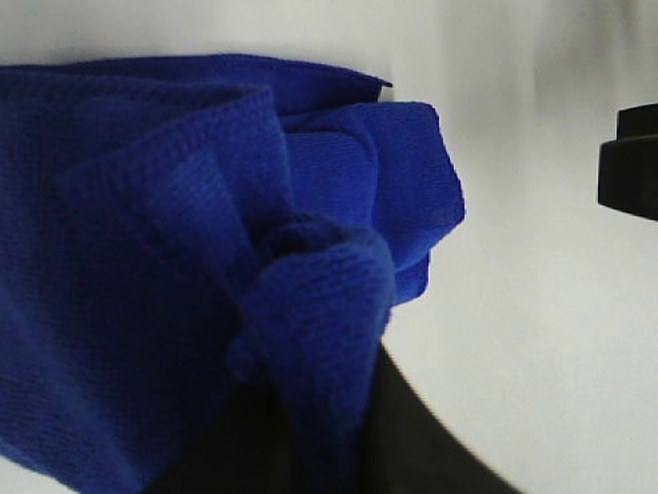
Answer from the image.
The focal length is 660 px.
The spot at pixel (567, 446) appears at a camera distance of 15.0 inches.
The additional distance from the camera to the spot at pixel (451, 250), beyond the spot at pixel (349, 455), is 8.9 inches.
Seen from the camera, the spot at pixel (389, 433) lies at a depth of 3.3 inches.
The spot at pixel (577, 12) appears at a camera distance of 14.2 inches.
